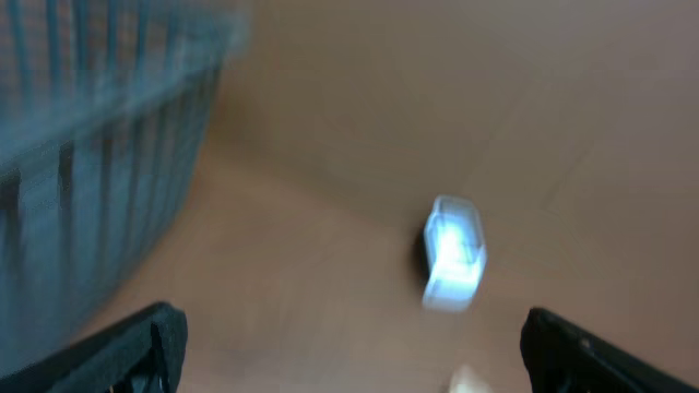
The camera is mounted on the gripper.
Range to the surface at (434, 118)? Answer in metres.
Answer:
Estimated at 0.575 metres.
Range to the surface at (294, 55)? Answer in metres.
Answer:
Estimated at 0.560 metres.
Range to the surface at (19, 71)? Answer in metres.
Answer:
Estimated at 0.406 metres.
